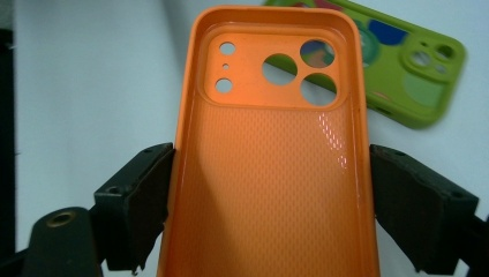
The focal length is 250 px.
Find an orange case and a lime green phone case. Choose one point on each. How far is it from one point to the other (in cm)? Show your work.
Orange case: pixel (270, 207), depth ≈ 8.5 cm
Lime green phone case: pixel (413, 57), depth ≈ 17.6 cm
Offset across the image ≈ 13.7 cm
Depth offset = 17.6 - 8.5 = 9.1 cm
Total distance = √(offset across the image² + depth offset²) = √(13.7² + 9.1²) = 16.4 cm
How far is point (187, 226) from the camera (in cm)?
8.3
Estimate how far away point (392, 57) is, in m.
0.177
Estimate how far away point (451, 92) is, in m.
0.164
